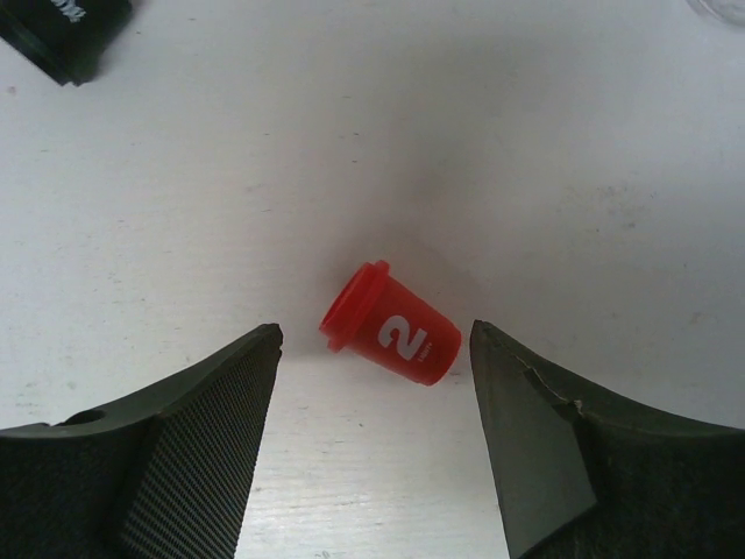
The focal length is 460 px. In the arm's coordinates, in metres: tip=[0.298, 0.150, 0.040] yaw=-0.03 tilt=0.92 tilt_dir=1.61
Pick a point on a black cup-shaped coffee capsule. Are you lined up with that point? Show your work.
Black cup-shaped coffee capsule: at (63, 35)
Where the gripper would land, going straight down: (358, 337)
Gap right in the picture: about -0.106 m
Gap up in the picture: about 0.107 m
Picture right, in the arm's axes = (cos(yaw), sin(yaw)) = (cos(-0.03), sin(-0.03)) = (1.000, -0.030)
Picture up, in the arm's axes = (-sin(yaw), cos(yaw)) = (0.030, 1.000)
Move = gap right * picture right + gap up * picture up = -0.106 * (1.000, -0.030) + 0.107 * (0.030, 1.000) = (-0.103, 0.110) m
Target = tip + move = (0.298, 0.150) + (-0.103, 0.110) = (0.195, 0.260) m
Length of the move = sqrt((-0.103)^2 + 0.110^2) = 0.151 m
Lined up (within 0.02 m)? 0.151 >= 0.02, so no
